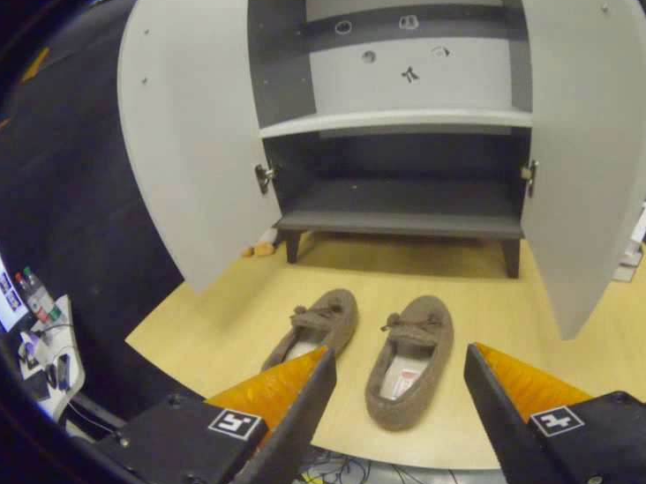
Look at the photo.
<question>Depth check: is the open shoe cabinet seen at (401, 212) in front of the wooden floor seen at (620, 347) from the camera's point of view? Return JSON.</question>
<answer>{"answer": false}</answer>
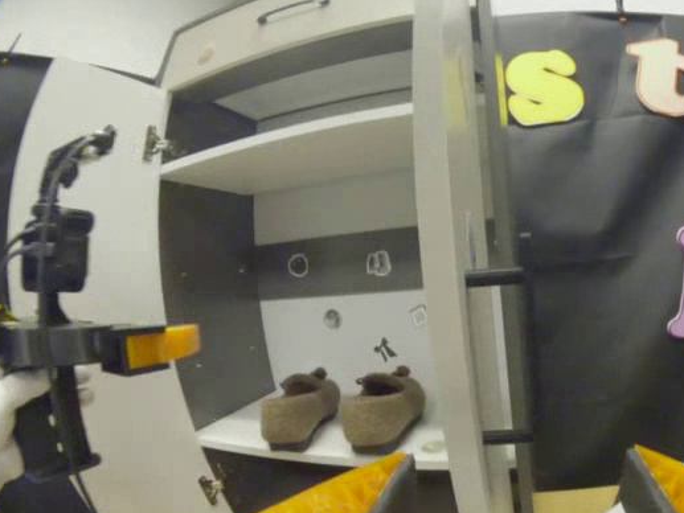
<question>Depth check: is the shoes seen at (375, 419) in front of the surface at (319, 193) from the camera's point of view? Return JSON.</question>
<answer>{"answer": true}</answer>
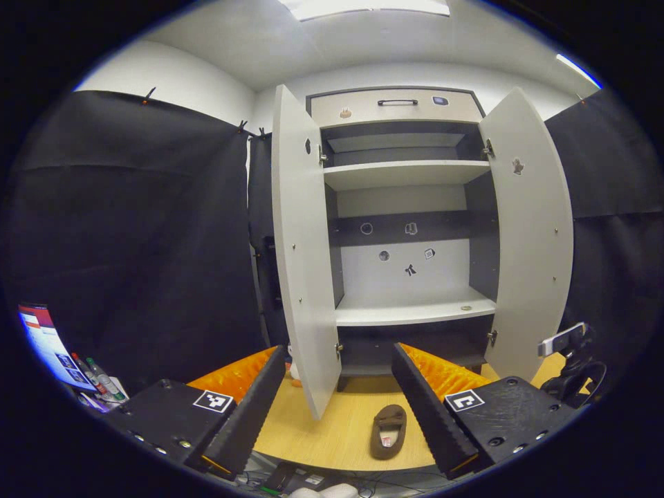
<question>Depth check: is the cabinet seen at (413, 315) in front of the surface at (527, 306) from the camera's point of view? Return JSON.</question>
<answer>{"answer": false}</answer>
